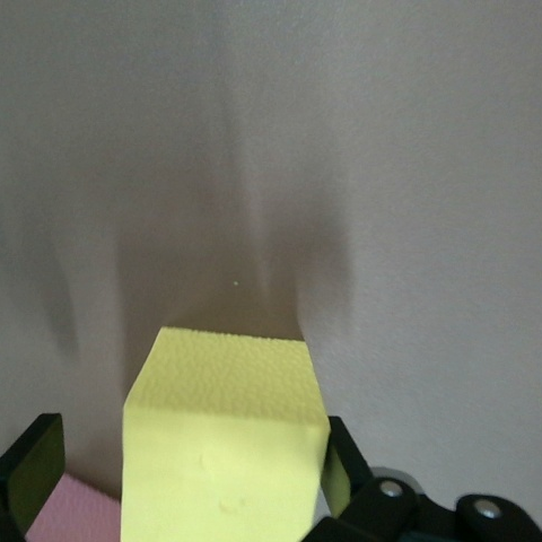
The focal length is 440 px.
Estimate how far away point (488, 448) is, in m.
0.187
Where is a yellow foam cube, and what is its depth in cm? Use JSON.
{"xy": [228, 428], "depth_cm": 12.6}
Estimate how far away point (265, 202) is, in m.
0.166
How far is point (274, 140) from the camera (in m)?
0.160
